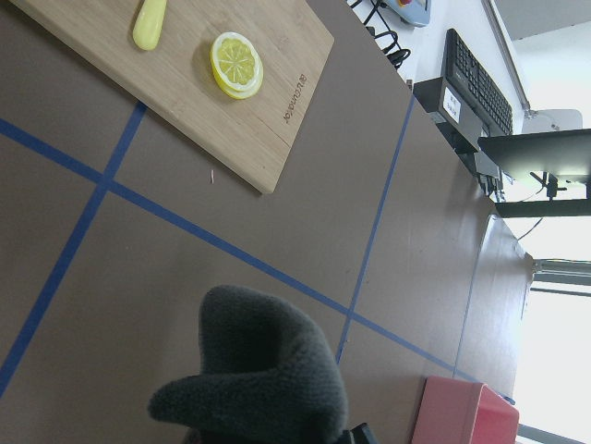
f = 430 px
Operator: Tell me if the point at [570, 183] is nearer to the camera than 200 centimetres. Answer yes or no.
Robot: yes
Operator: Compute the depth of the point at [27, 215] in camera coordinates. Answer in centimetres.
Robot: 33.0
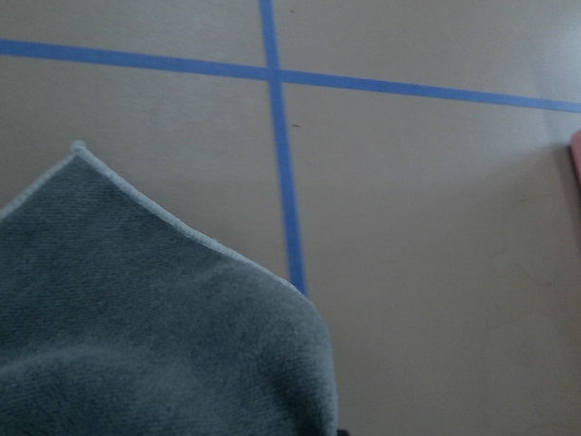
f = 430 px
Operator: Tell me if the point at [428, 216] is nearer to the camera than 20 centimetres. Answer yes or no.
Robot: no
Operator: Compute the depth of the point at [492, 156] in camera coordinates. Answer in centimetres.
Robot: 35.3
